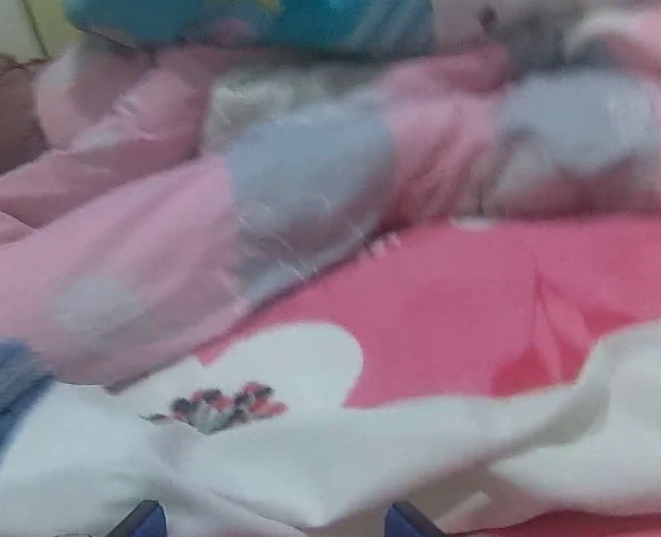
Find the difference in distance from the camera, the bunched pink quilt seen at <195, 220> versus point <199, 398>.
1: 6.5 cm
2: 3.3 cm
1
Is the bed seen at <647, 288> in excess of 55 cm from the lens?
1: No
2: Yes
1
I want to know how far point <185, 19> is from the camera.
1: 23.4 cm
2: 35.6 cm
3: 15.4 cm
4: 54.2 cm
4
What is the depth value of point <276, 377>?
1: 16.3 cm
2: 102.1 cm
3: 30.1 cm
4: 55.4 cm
3
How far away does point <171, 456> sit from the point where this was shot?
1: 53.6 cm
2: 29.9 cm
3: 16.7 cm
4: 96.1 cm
3
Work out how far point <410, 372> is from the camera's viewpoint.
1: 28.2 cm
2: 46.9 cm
1
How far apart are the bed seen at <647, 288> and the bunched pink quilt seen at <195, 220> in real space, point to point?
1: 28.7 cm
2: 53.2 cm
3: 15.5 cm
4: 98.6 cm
1
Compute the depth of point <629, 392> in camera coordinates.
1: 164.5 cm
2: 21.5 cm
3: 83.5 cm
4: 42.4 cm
2
